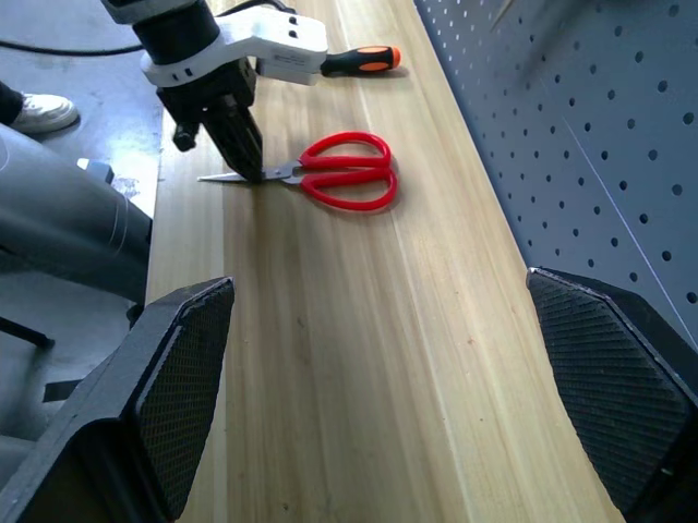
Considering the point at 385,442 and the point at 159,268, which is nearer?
the point at 385,442

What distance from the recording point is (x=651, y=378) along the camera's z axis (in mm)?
64

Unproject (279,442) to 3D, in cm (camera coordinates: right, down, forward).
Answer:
(-3.9, 11.1, 26.2)

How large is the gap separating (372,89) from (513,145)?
0.528ft

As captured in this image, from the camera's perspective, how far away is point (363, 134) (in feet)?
1.290

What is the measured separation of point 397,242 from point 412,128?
5.44 inches

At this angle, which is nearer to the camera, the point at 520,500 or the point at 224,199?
the point at 520,500

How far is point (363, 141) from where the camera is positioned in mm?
396

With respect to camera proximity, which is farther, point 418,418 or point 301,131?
point 301,131

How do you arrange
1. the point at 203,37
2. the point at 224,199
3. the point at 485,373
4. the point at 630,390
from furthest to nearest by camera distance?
the point at 224,199 → the point at 485,373 → the point at 203,37 → the point at 630,390

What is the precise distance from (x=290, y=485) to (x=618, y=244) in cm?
24.6

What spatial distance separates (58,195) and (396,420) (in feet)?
1.086

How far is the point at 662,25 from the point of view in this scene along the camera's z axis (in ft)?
0.716

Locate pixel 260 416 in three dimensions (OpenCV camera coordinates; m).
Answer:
(-0.052, 0.097, 0.268)

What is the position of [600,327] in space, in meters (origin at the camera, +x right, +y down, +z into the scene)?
(0.045, 0.012, 0.076)

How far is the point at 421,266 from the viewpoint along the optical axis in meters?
0.336

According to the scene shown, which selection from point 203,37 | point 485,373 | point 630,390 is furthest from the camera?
point 485,373

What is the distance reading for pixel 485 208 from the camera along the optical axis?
0.374 meters

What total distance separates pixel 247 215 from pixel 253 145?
0.055 m

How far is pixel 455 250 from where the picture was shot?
0.348 metres

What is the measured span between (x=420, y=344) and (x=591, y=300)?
229 mm

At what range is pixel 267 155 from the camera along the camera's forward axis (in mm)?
382

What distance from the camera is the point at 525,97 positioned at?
34.0 centimetres
